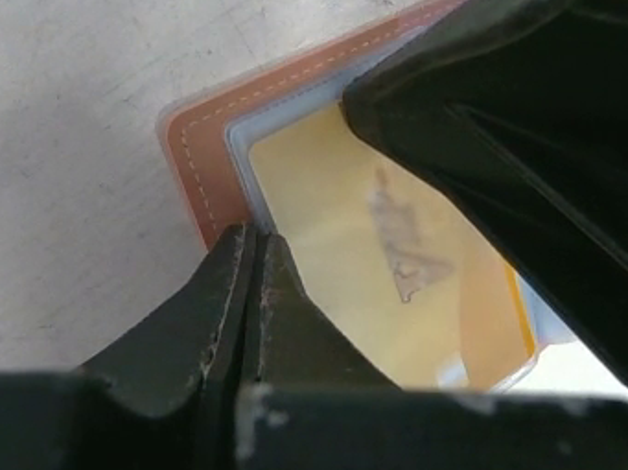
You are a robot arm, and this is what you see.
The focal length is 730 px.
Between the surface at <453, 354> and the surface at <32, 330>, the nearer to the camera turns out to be the surface at <32, 330>.
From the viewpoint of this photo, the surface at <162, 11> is 13.3 cm away.
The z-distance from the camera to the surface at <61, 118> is 13.0 cm.
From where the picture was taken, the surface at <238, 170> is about 15.1 cm away.
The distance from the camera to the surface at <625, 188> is 10.1 cm.
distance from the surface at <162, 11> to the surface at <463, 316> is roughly 10.8 cm
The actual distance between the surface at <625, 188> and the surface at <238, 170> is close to 7.7 cm.
